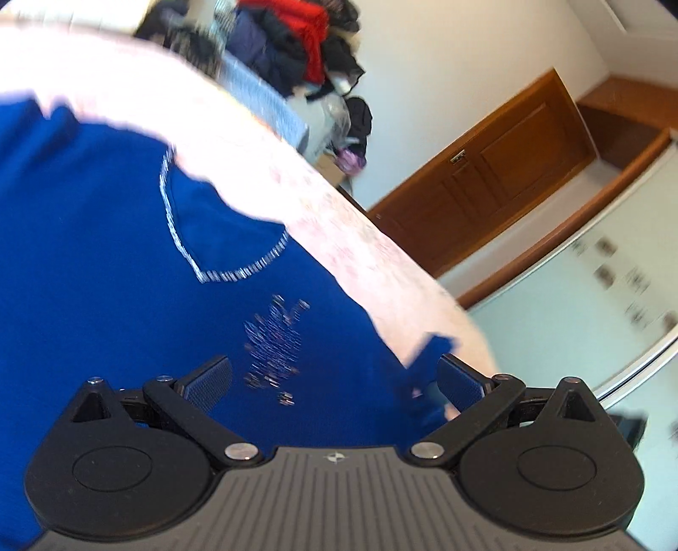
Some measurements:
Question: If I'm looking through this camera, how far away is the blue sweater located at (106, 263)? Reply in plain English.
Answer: The blue sweater located at (106, 263) sits about 7.2 in away.

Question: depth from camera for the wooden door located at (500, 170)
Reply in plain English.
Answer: I'd say 79.1 in.

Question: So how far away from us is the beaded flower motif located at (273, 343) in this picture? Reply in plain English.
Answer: It's roughly 10.9 in from the lens.

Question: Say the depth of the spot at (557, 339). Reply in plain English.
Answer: Its depth is about 40.1 in.

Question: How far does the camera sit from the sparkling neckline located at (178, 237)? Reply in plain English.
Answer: I'd say 9.9 in.

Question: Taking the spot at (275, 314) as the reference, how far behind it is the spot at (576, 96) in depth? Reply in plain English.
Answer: The spot at (576, 96) sits 53.6 in further back.

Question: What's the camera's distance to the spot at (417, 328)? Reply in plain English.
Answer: Estimated at 22.5 in.

